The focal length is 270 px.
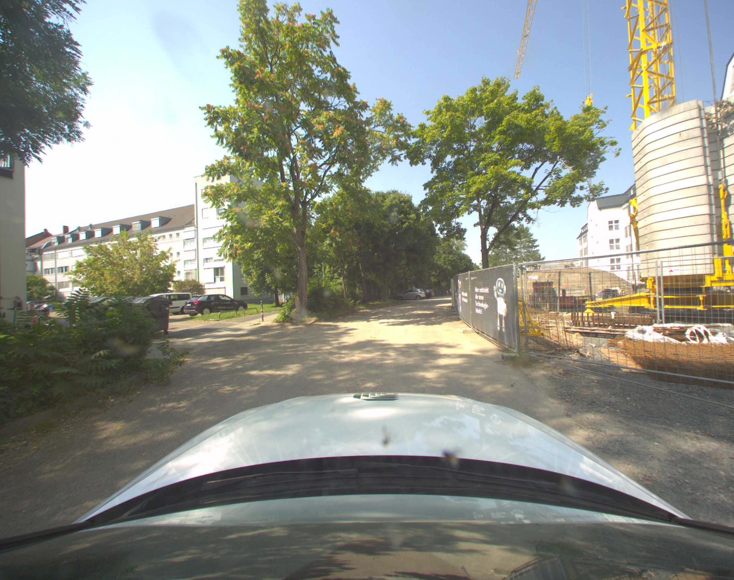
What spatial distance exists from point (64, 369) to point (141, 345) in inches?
65.1

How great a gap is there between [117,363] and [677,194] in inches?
551

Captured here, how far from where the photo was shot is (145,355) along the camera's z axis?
193 inches

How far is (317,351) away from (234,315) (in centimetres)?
1215

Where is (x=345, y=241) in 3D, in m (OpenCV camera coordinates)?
(-1.27, -2.17, 12.85)

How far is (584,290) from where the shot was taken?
28354 mm

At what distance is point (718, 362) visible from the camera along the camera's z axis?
4220mm

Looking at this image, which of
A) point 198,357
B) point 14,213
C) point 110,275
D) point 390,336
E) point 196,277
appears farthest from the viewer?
point 196,277

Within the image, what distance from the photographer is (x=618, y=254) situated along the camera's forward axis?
4331 mm

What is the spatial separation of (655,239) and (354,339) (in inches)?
393

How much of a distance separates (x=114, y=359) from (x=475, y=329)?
8.57m

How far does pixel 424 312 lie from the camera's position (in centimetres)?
1640

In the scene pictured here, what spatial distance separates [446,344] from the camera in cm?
741

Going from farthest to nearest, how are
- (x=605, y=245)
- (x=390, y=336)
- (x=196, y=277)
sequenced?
1. (x=605, y=245)
2. (x=196, y=277)
3. (x=390, y=336)

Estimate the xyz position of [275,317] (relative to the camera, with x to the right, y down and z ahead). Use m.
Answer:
(-5.66, 1.67, 16.02)

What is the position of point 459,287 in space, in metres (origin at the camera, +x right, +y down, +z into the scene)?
(3.73, -0.04, 11.70)

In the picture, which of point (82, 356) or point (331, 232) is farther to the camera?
point (331, 232)

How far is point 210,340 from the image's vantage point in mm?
8960

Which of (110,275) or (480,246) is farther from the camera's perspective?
(110,275)

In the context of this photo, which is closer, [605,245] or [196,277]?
[196,277]

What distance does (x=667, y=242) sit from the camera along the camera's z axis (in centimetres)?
840

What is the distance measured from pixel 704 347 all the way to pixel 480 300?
167 inches

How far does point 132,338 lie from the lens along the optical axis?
4.64 meters
